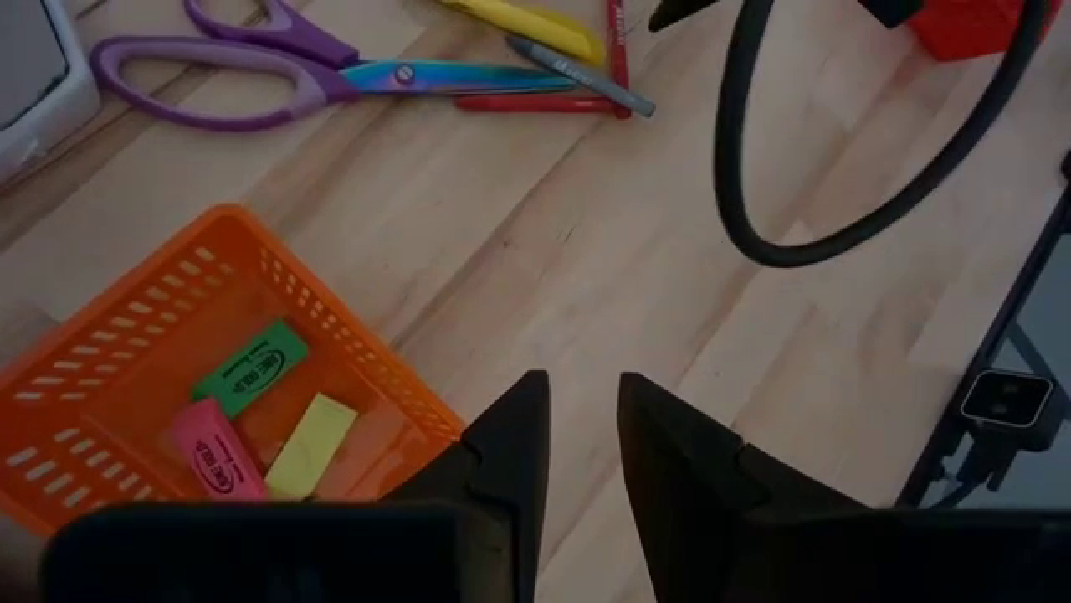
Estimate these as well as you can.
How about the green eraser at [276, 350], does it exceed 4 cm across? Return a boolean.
false

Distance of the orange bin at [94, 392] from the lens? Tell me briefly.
Roughly 21.2 cm from the viewpoint.

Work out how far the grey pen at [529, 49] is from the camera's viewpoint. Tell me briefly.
That's 28.4 cm.

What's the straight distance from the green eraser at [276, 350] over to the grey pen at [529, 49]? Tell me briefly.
Straight line: 19.6 cm.

